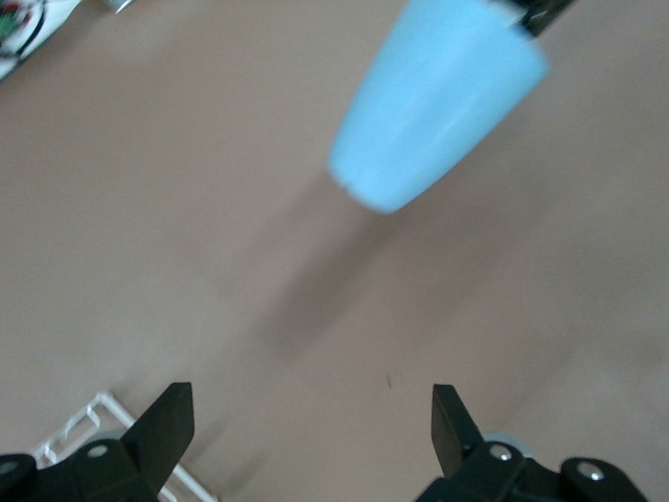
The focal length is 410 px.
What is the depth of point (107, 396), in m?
0.559
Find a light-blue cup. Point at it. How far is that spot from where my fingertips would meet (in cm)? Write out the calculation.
Where the fingertips would meet: at (312, 408), depth ≈ 16.4 cm
Light-blue cup: at (454, 68), depth ≈ 26.2 cm
Forward = object depth − fingertip depth = 26.2 − 16.4 = 9.8 cm
Right of the fingertips ≈ 8.6 cm
Down from the fingertips ≈ -18.4 cm
Total distance = √(forward² + right² + down²) = √(9.8² + 8.6² + (-18.4)²) = 22.6 cm
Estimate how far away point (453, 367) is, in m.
0.596
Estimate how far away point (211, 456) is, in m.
0.573
